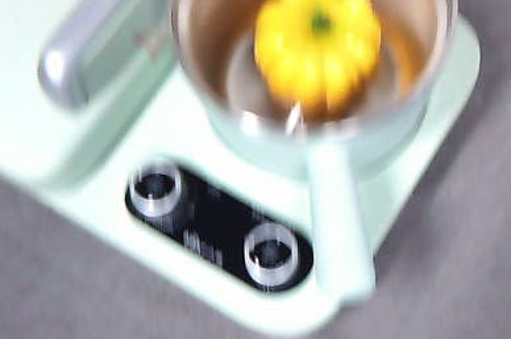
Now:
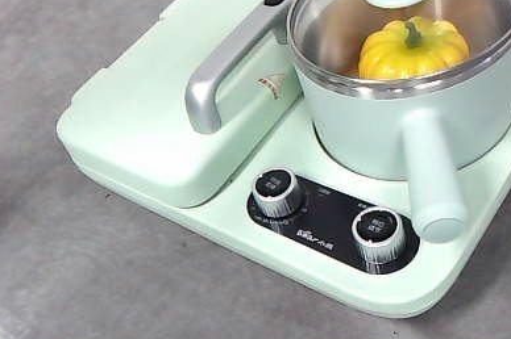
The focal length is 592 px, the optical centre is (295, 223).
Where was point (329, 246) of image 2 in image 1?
[218, 254]
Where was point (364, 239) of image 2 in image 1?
[256, 264]
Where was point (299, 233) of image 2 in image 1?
[185, 233]
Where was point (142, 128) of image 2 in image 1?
out of view
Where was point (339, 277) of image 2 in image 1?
[228, 298]
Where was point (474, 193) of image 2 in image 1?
[377, 207]
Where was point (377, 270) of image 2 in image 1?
[268, 289]
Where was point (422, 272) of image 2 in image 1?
[314, 297]
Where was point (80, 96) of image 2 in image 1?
out of view
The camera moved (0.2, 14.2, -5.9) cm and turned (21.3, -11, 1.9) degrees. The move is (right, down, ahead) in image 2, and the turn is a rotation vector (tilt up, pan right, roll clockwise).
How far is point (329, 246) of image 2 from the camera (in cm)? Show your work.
In image 1: (218, 254)
Lens distortion: small
Corrected for the turn = (218, 254) rotated by (-21.3, 11, -1.9) degrees = (337, 491)
Parallax in y = 491 - 246 = 245 px
Pixels from centre = 491 - 223 = 268 px
Depth = (focal length · move down - pixels from centre · move ahead) / parallax = (592 · 14.2 - 268 · (-5.9)) / 245 = (8406.4 - (-1581.2)) / 245 = 9987.6 / 245 = 40.8 cm
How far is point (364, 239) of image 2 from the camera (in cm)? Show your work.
In image 1: (256, 264)
Lens distortion: small
Corrected for the turn = (256, 264) rotated by (-21.3, 11, -1.9) degrees = (379, 504)
Parallax in y = 504 - 239 = 265 px
Pixels from centre = 504 - 223 = 281 px
Depth = (focal length · move down - pixels from centre · move ahead) / parallax = (592 · 14.2 - 281 · (-5.9)) / 265 = (8406.4 - (-1657.9)) / 265 = 10064.3 / 265 = 38.0 cm
